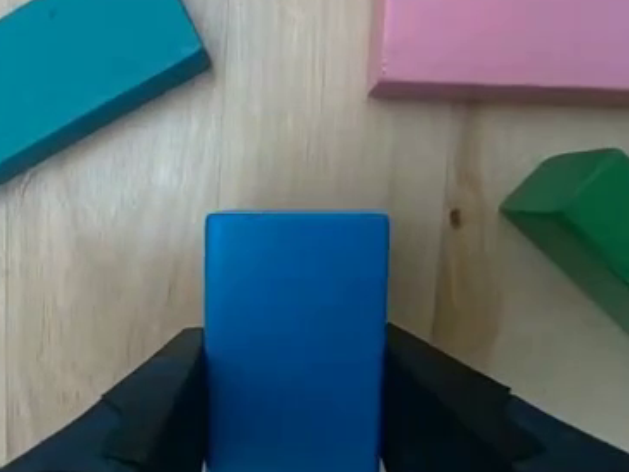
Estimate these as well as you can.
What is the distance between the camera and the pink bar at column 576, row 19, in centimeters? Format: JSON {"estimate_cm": 10.4}
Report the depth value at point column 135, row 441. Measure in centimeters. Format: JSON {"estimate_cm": 6.0}
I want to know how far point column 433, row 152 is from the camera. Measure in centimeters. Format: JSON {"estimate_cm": 11.9}
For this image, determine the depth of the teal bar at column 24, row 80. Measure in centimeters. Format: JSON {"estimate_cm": 9.9}
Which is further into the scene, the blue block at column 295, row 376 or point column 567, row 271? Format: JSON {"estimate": "point column 567, row 271"}
